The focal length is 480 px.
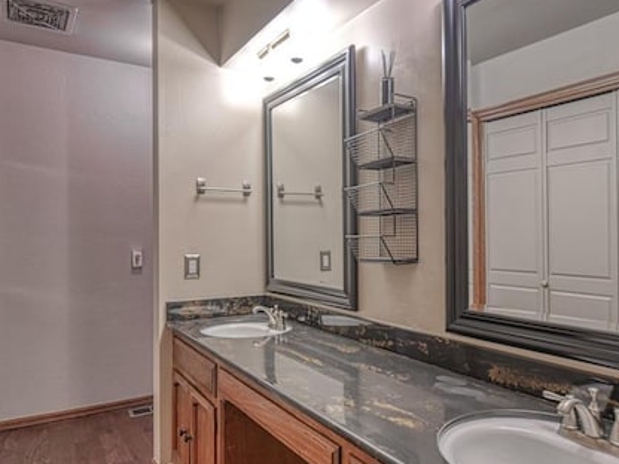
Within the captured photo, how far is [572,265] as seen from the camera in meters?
1.22

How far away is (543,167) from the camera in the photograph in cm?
128

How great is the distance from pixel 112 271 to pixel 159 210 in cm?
115

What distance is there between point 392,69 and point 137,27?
176 centimetres

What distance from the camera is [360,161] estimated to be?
1.98 meters

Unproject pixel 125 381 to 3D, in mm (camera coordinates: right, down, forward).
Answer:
(-1291, 1050, 3389)

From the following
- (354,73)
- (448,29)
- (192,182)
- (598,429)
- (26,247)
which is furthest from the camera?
(26,247)

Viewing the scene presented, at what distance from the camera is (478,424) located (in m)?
1.13

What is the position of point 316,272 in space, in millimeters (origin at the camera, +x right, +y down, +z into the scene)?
(32, 194, 2289)

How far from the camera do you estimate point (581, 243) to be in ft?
3.95

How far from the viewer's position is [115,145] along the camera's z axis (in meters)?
3.36

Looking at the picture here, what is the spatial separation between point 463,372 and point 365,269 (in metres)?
0.61

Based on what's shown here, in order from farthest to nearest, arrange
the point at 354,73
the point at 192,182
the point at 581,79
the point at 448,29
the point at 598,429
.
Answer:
the point at 192,182 → the point at 354,73 → the point at 448,29 → the point at 581,79 → the point at 598,429

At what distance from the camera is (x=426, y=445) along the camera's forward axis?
1.01 metres

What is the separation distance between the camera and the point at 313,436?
1235 millimetres

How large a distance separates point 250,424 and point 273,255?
1.02m

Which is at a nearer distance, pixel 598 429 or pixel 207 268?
pixel 598 429

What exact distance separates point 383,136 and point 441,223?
1.42ft

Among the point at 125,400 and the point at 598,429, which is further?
the point at 125,400

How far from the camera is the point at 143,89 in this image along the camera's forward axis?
3.46 metres

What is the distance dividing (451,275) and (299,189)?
1.09m

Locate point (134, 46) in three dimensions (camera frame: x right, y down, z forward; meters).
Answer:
(-1.13, -1.19, 3.09)

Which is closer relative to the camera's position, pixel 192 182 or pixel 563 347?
pixel 563 347
